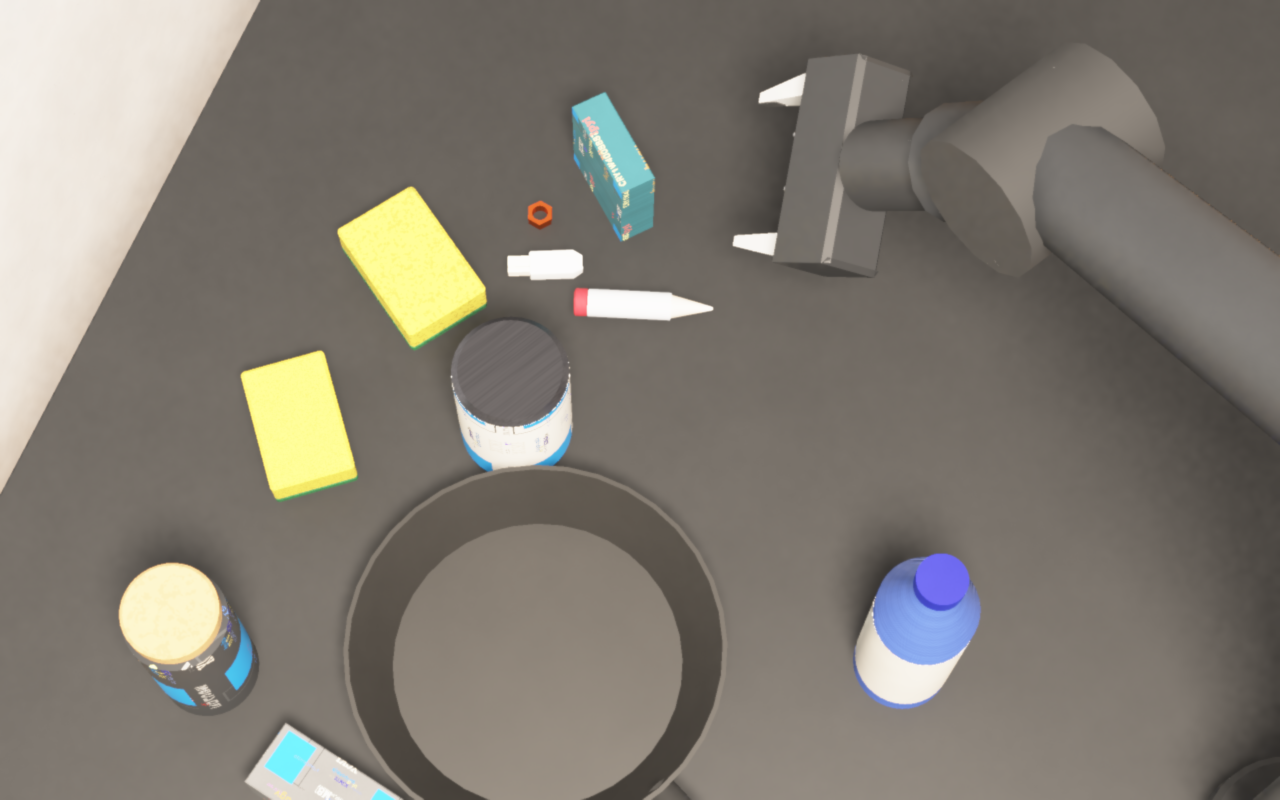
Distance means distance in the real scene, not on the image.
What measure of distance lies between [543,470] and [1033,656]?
1.111ft

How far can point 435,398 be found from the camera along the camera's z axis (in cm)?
149.0

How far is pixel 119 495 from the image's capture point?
1.46 m

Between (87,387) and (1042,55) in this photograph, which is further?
(1042,55)

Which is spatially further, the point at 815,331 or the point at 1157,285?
the point at 815,331

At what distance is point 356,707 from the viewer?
1370 mm

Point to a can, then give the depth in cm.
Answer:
[512,394], 137.4 cm

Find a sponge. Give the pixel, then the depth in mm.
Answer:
(299, 426), 1452 mm

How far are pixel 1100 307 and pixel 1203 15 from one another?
0.25 meters

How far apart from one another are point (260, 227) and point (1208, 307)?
2.388ft

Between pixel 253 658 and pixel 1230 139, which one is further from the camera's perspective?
pixel 1230 139

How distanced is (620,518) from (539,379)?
4.65 inches

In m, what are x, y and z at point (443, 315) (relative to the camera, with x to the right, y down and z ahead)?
(-0.131, -0.056, 1.480)

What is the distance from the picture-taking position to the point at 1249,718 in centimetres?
142.0

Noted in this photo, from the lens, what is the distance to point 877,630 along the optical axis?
1.31 metres

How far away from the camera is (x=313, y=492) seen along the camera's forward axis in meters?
1.46

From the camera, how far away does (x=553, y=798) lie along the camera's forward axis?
1.39m

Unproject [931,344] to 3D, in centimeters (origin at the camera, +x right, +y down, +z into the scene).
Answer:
(19.8, -3.8, 150.8)

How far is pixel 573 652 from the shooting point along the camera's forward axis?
142.6 cm
